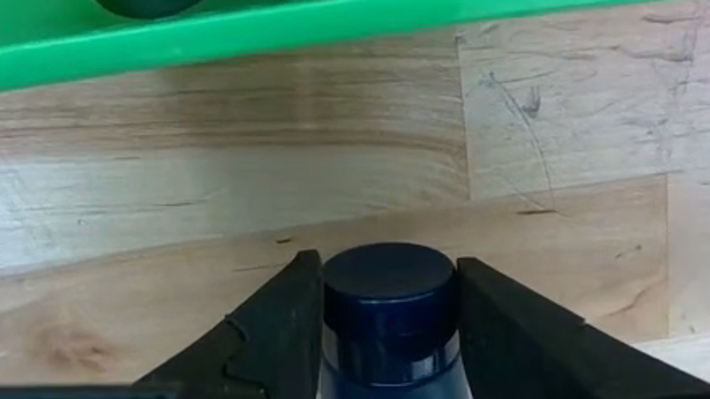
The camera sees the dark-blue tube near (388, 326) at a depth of 10.2 centimeters.
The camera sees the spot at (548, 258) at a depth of 12.9 centimeters.
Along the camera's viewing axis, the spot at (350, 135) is 11.8 centimeters out.
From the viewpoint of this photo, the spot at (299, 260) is 10.3 centimeters away.
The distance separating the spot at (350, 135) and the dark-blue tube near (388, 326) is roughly 4.3 centimeters.
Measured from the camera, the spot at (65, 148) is 11.3 centimeters away.
